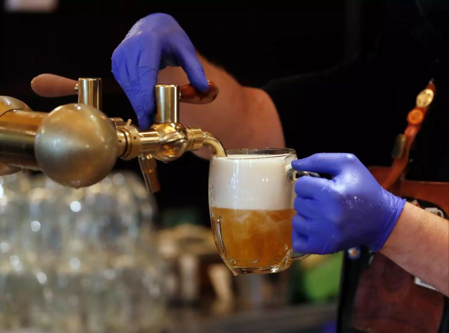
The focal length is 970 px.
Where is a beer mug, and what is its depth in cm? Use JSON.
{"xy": [254, 208], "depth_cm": 111.4}
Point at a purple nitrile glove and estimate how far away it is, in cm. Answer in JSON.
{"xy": [153, 58], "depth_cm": 114.3}
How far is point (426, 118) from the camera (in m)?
1.43
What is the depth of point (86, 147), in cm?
86.5
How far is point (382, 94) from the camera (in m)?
1.54
